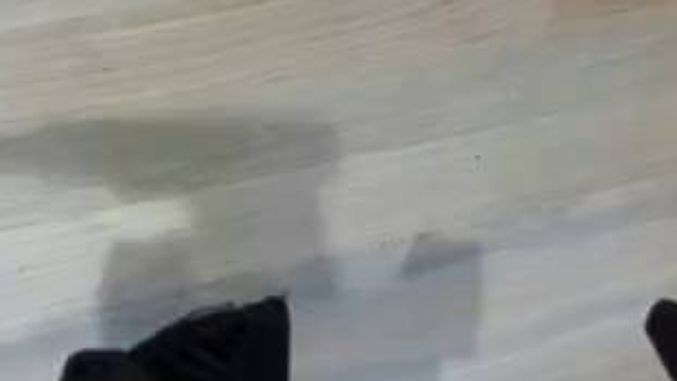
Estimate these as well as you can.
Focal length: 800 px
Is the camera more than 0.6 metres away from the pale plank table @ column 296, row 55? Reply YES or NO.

NO

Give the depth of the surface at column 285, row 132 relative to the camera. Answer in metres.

0.403

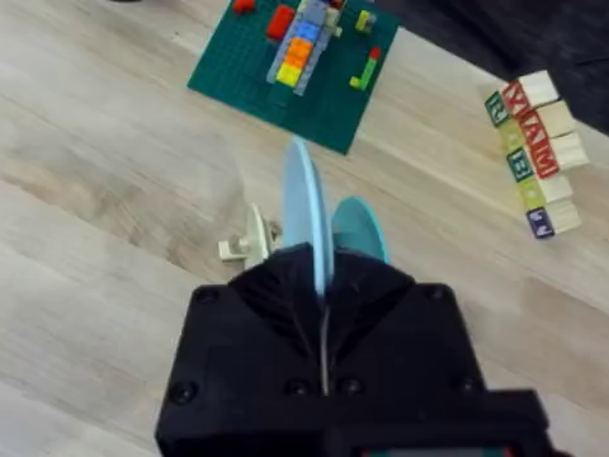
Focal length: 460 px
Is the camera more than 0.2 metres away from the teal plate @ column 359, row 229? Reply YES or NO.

YES

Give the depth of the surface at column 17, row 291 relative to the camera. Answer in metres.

0.379

